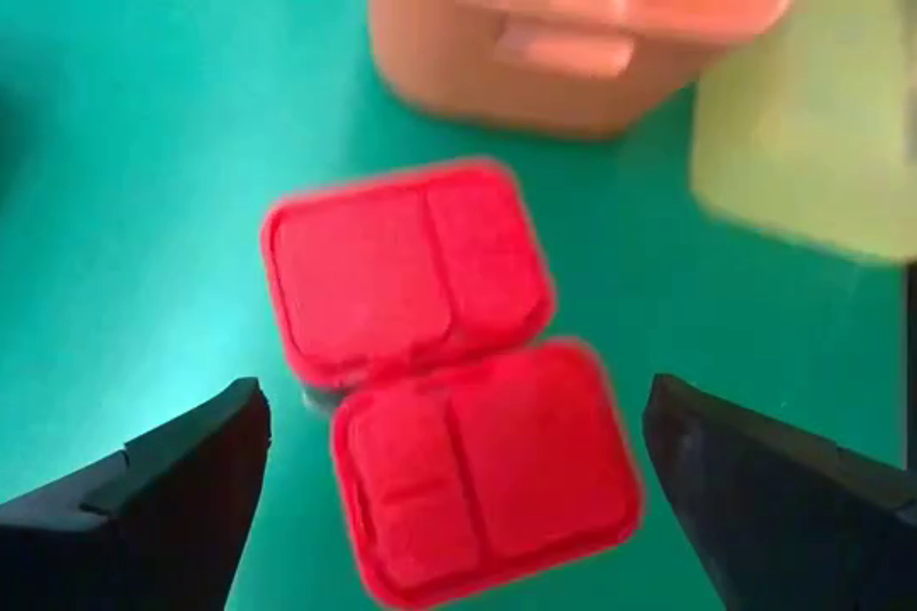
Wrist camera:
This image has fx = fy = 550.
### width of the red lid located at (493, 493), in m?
0.066 m

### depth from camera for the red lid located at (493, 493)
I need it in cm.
12.2 cm

